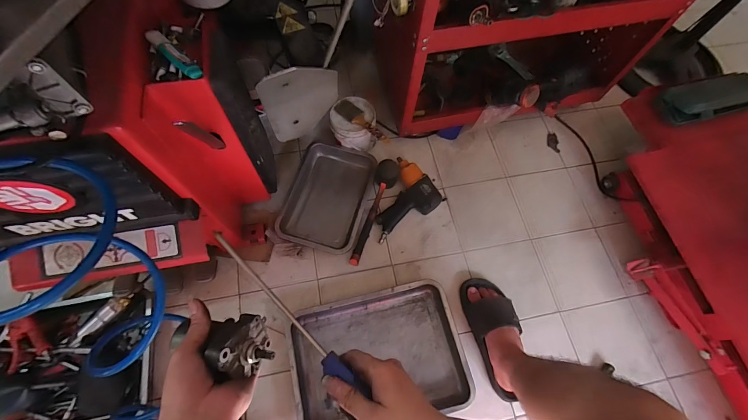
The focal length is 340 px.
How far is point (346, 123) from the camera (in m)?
0.92
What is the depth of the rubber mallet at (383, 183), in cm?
90.0
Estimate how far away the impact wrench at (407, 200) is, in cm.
93.4
